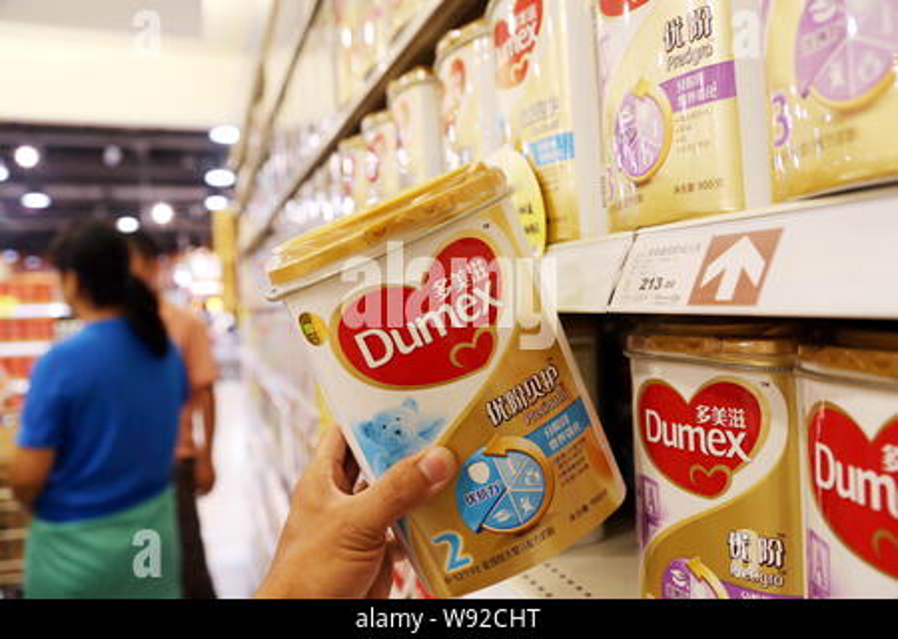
What's the straight distance from the baby formula can at pixel (453, 374) over to the plastic lid at pixel (388, 222)?
(A) 2.4 centimetres (B) 8.2 centimetres (C) 5.4 centimetres (D) 3.6 centimetres
Answer: B
If you stretched a string from the price tag at pixel (697, 270) straight to the point at (308, 510), how long would it be?
(A) 55.1 centimetres (B) 110.6 centimetres (C) 27.5 centimetres
Answer: C
How far is the plastic lid at pixel (388, 222) from me, looking through this camera?
(A) 392.6 centimetres (B) 93.7 centimetres (C) 191.8 centimetres (D) 45.8 centimetres
Answer: D
how far away is the price tag at pixel (697, 270) from the camera in this shot
(A) 42.8 centimetres (B) 21.4 centimetres
Answer: A
From where the camera sits, does the point at (787, 284) lie nearer than the point at (428, 284)?
(A) No (B) Yes
Answer: B
Compare the depth of the point at (308, 510) and the point at (485, 298); which is closer to the camera?
(A) the point at (485, 298) (B) the point at (308, 510)
Answer: A
